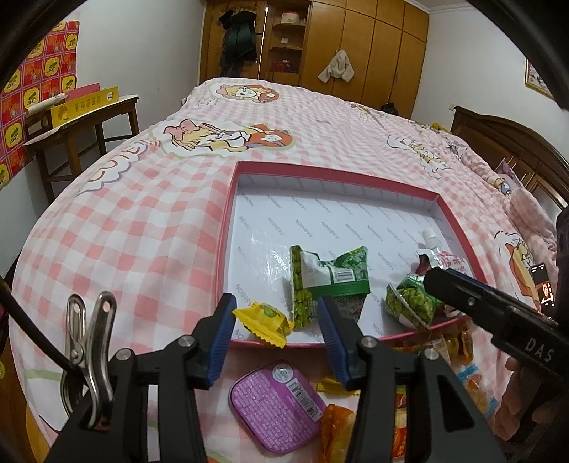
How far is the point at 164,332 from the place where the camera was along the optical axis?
0.12 meters

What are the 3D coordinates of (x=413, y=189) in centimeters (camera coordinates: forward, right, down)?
(24.2, 18.3, -7.1)

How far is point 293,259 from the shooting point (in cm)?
15.7

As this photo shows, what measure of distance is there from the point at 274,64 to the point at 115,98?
90.78 inches

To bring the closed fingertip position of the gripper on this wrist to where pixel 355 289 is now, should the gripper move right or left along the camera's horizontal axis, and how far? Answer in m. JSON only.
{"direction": "right", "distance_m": 0.052}

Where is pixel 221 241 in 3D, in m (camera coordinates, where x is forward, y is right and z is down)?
(0.147, -0.037, -0.001)

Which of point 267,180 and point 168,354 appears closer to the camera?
point 168,354

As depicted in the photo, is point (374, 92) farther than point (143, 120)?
Yes

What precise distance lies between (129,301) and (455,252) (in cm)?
35.0

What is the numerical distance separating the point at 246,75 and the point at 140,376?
10.974 ft

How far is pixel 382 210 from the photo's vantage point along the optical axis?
24.2cm

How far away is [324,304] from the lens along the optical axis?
0.349 ft

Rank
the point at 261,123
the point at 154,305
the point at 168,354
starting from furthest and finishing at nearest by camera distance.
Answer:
the point at 261,123
the point at 154,305
the point at 168,354

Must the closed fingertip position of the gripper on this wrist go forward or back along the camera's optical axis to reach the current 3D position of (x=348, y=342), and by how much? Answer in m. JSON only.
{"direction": "back", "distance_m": 0.054}

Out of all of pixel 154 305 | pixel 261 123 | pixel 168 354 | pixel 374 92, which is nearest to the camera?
pixel 168 354

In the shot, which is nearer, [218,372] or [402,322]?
[218,372]

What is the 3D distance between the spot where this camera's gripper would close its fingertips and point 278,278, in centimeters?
3.9

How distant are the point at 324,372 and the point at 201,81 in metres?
3.62

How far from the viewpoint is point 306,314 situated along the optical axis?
0.14 meters

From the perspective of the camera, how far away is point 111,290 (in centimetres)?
13.1

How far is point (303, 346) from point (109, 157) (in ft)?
1.35

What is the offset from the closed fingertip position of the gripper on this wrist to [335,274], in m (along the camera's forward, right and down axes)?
(0.007, 0.039, -0.015)

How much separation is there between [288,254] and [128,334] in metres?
0.14

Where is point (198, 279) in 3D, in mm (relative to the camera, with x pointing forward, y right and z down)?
(154, -57, 27)

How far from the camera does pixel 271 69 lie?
87.69 inches

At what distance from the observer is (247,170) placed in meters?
0.22

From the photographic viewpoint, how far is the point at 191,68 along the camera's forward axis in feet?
6.87
